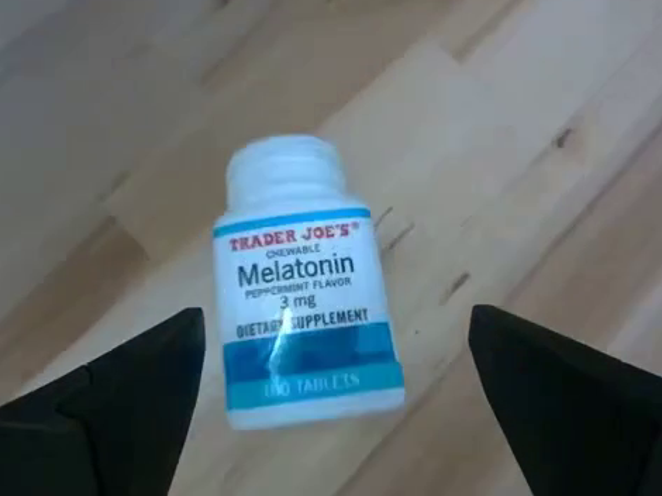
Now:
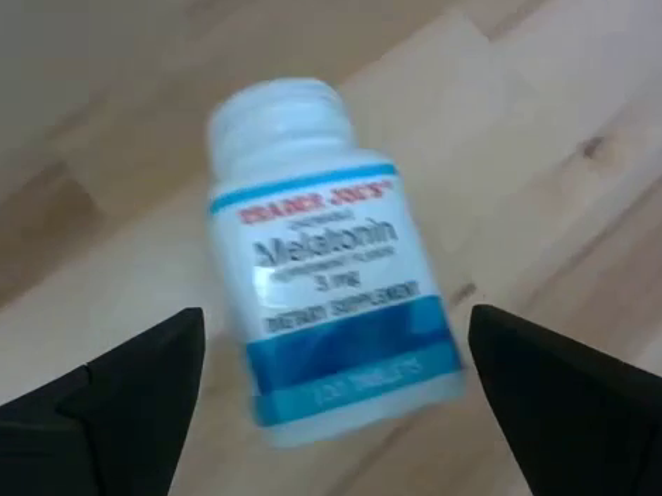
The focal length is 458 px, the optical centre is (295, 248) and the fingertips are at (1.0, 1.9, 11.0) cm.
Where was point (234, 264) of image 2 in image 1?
[221, 281]
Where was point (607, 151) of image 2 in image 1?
[578, 138]
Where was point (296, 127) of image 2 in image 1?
[286, 176]
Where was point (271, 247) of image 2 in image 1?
[249, 270]
